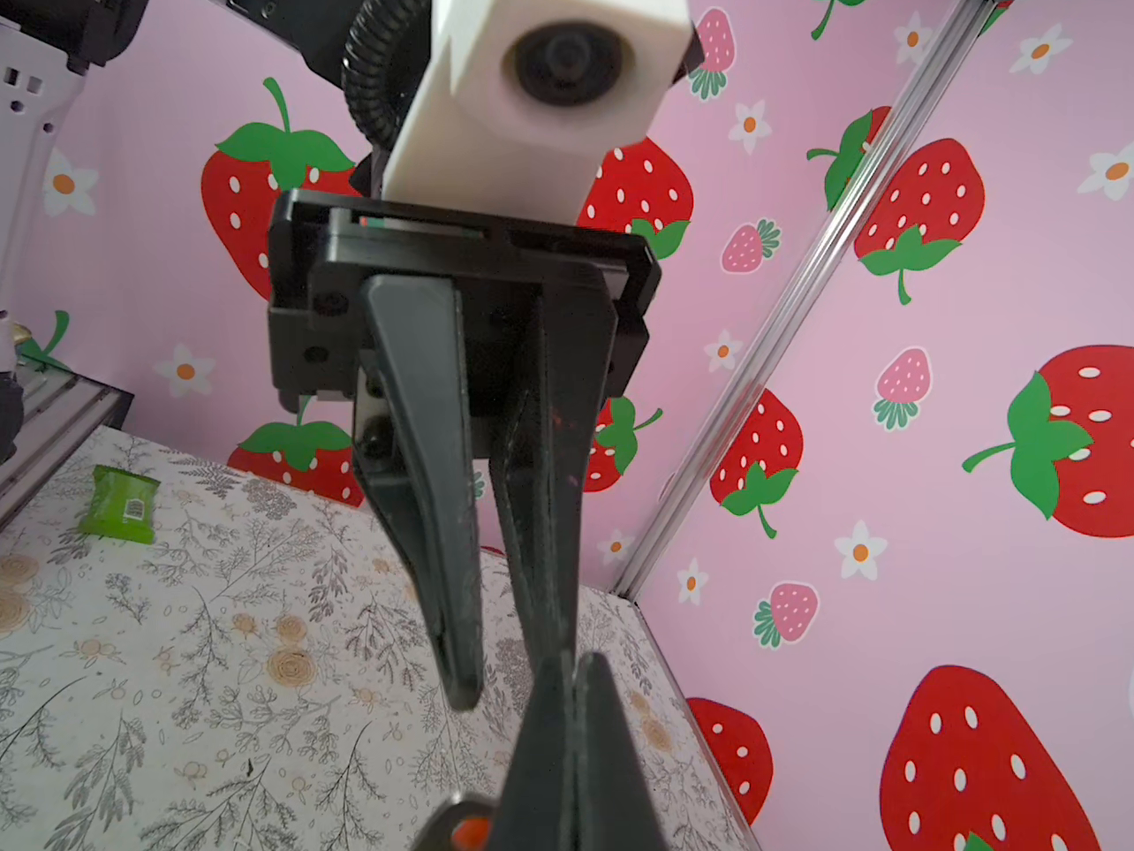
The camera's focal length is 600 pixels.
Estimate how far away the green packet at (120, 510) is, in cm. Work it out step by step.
Real span ≈ 6.2 cm
Edges: (115, 538), (127, 471)
Apparent span = sqrt((127 - 115)^2 + (538 - 471)^2) = 68 px
Depth = focal length * real span / apparent span = 600 * 6.2 / 68 = 54.7 cm
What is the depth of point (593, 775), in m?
0.068
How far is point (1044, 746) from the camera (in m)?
0.478
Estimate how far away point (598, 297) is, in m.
0.147
